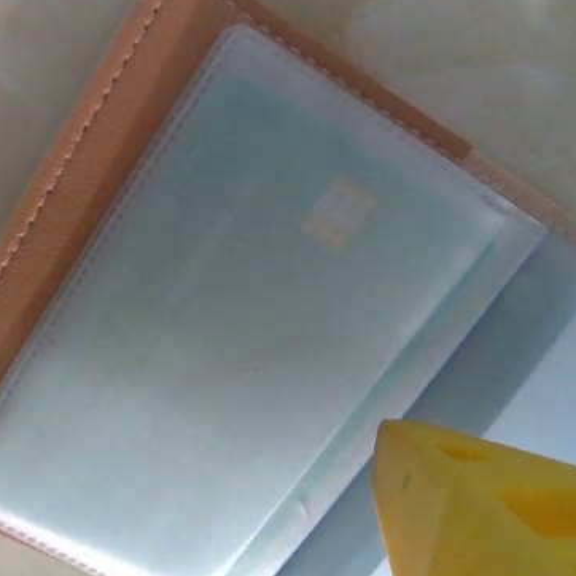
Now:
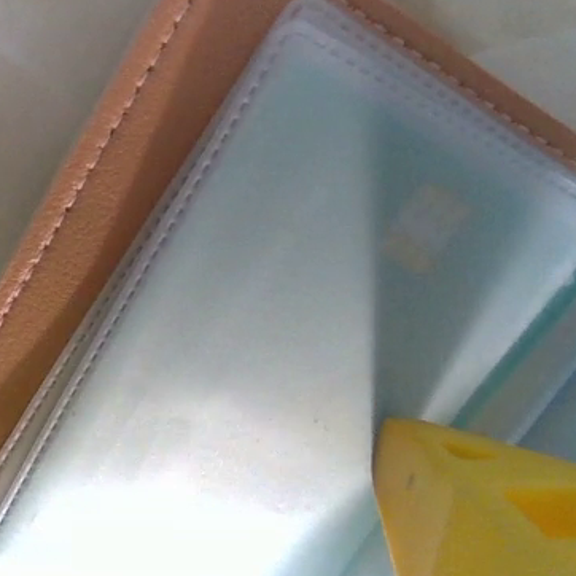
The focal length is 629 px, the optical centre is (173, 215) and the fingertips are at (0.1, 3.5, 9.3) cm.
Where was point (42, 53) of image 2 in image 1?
[30, 81]
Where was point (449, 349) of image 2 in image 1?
[369, 323]
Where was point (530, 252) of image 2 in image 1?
[431, 241]
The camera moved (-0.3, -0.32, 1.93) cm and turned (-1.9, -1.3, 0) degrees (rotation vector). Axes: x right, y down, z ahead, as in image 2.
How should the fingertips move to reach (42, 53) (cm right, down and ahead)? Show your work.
Same point in image 1: (30, 81)
Lens distortion: small
Corrected for the turn = (30, 81) rotated by (1.9, 1.3, 0) degrees = (44, 60)
Parallax in y = 60 - 53 = 7 px, too small to triangulate
Depth ≈ 8.1 cm
Right of the camera = (x - centre x) · depth / focal length = (42 - 173) · 8.1 / 629 = -1.7 cm
Down from the camera = (y - centre y) · depth / focal length = (53 - 215) · 8.1 / 629 = -2.1 cm
From the fingertips = (right, down, depth) - fingertips = (-1.7, -2.1, 8.1) - (0.1, 3.5, 9.3) = (-1.8, -5.6, -1.2) cm
Between the fingers? no
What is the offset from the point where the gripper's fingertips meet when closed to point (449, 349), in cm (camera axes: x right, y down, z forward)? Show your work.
Same point in image 1: (369, 323)
Lens distortion: small
Corrected for the turn = (369, 323) rotated by (1.9, 1.3, 0) degrees = (384, 302)
Parallax in x = 384 - 449 = -65 px
Pixels from centre = 384 - 173 = 211 px
Depth = (focal length · move right - pixels from centre · move ahead) / parallax = (629 · (-0.3) - 211 · 1.93) / (-65) = (-188.7 - 407.23) / (-65) = -595.93 / (-65) = 9.2 cm
Right of the camera = (x - centre x) · depth / focal length = (449 - 173) · 9.2 / 629 = 4.0 cm
Down from the camera = (y - centre y) · depth / focal length = (349 - 215) · 9.2 / 629 = 2.0 cm
From the fingertips = (right, down, depth) - fingertips = (4.0, 2.0, 9.2) - (0.1, 3.5, 9.3) = (3.9, -1.5, -0.1) cm
Between the fingers? maybe
